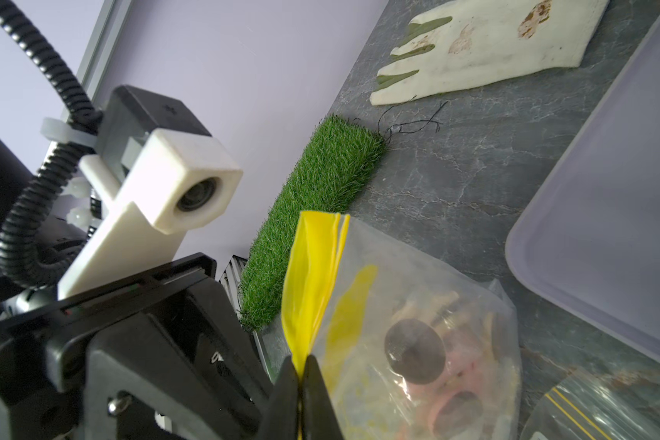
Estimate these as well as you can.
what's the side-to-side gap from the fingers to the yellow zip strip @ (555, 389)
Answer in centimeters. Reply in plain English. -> For the fingers to line up with the yellow zip strip @ (555, 389), the hand should shift 17.1 centimeters to the right.
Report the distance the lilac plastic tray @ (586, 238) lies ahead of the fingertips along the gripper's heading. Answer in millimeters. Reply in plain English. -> The fingertips would come level with the lilac plastic tray @ (586, 238) after a forward move of 97 millimeters.
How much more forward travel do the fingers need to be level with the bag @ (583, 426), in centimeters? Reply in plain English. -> Along the tool axis, the bag @ (583, 426) sits beyond the tool tip by 2.9 centimeters.
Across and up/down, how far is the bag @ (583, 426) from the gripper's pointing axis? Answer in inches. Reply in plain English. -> The sideways and vertical offset from the gripper's axis to the bag @ (583, 426) is 6.9 inches to the right and 3.4 inches down.
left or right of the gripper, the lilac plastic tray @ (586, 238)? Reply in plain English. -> With respect to the fingers, the lilac plastic tray @ (586, 238) is located on the right.
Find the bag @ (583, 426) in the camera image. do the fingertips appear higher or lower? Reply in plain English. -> The fingertips are higher in the camera image.
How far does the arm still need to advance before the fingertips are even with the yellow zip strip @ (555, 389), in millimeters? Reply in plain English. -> Depth-wise, along the approach, the yellow zip strip @ (555, 389) lies in front of the fingers by 47 millimeters.
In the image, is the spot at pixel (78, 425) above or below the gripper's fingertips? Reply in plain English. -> In the image, the spot at pixel (78, 425) is below the gripper's fingertips.
